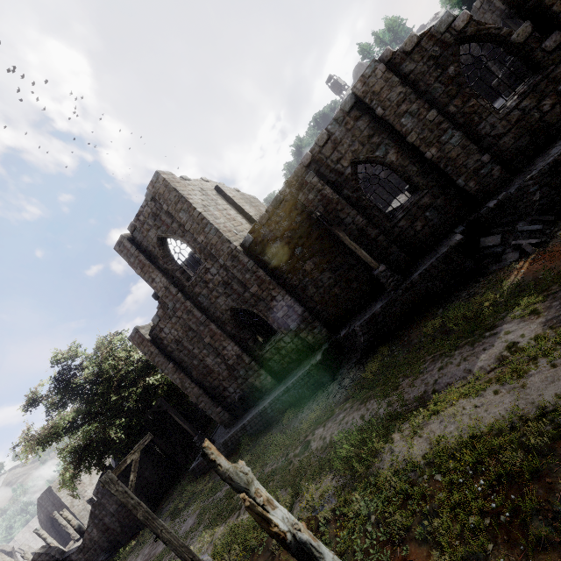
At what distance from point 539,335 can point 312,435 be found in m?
8.06

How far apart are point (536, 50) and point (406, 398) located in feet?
41.7

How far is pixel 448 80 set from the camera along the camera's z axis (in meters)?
10.7

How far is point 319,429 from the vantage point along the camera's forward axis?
10742mm

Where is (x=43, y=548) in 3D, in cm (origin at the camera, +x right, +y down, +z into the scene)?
(-1956, 2209, 2314)

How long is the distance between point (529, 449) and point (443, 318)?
5.23 metres

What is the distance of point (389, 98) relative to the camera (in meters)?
11.1

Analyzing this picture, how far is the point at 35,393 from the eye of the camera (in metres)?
20.5

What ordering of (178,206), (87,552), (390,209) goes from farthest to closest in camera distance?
(87,552) → (390,209) → (178,206)

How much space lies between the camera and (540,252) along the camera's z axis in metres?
8.58

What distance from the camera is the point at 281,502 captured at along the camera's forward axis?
9.07 m

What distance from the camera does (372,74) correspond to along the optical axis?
11.1m

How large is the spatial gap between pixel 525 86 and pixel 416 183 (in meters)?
4.62

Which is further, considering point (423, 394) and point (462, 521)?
point (423, 394)

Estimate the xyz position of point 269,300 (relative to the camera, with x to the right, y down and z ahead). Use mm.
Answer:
(-592, 1066, 15156)

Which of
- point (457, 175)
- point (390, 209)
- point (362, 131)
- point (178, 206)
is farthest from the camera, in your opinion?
point (390, 209)

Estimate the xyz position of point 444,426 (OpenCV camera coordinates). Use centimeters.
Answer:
(374, 332, 638)

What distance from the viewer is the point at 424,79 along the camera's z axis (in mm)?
10883

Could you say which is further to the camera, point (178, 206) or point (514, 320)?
point (178, 206)

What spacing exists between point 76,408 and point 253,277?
16.2 m

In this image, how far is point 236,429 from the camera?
1648 cm

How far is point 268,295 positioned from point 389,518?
10.6 m

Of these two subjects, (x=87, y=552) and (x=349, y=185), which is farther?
(x=87, y=552)
